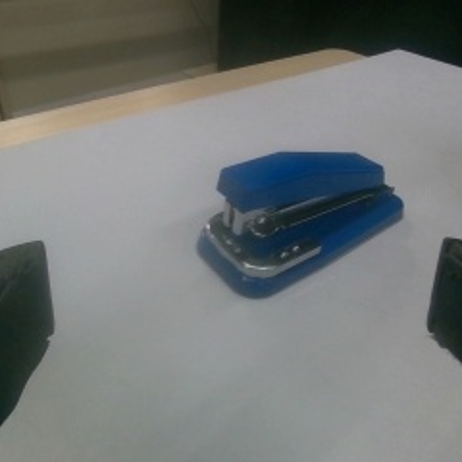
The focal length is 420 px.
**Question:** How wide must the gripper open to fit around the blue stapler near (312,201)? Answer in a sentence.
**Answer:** To grasp the blue stapler near (312,201), the gripper must open about 6.8 centimeters.

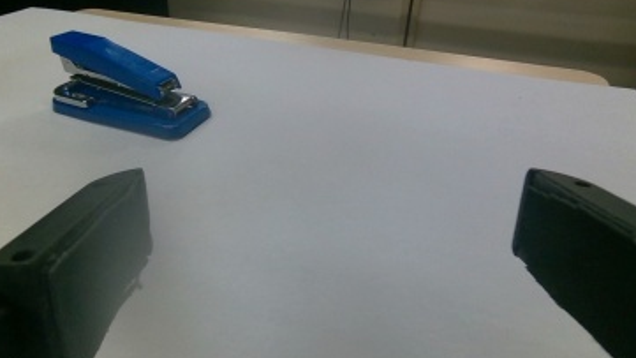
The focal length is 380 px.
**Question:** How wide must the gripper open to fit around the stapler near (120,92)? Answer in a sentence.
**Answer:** To grasp the stapler near (120,92), the gripper must open about 5.6 centimeters.

